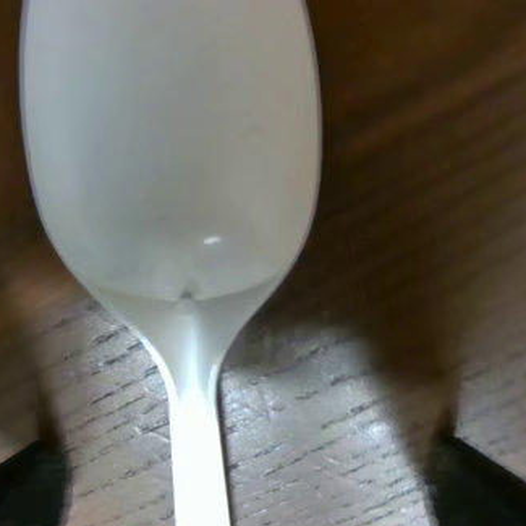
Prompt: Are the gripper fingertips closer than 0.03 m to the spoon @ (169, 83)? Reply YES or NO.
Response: NO.

